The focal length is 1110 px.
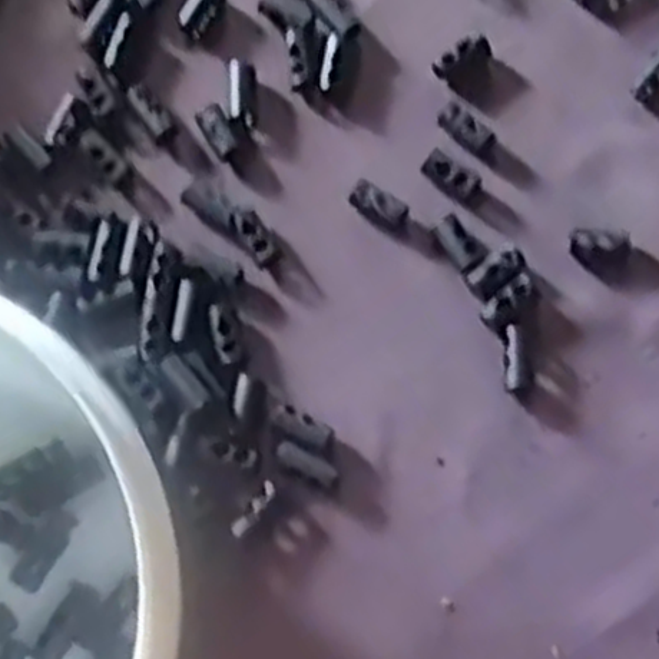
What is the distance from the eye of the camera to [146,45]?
1.214ft

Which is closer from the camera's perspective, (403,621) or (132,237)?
(403,621)

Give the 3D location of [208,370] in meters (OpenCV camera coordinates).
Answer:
(-0.036, 0.012, 0.329)

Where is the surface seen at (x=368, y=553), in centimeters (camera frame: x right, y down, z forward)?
(1.1, 6.5, 31.6)

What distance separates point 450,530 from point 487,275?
76mm

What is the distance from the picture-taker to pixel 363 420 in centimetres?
33.1

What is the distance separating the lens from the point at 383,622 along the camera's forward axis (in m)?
0.31

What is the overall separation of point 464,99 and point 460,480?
4.77 inches

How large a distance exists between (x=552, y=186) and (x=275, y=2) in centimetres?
10.7

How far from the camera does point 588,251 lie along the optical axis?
0.34m

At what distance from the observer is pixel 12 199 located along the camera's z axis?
1.169ft

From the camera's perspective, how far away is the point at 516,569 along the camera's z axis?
1.026ft

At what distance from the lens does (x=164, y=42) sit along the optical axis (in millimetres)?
370

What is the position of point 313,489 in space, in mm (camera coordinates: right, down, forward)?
(-5, 46, 321)

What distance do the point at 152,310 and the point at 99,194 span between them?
0.149 feet

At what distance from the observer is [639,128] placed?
348 mm

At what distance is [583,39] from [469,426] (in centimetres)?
13.3

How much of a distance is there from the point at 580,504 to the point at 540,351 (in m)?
0.05

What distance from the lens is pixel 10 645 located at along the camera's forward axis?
310mm

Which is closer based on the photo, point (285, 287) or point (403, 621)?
point (403, 621)

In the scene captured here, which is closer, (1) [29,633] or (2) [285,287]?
(1) [29,633]
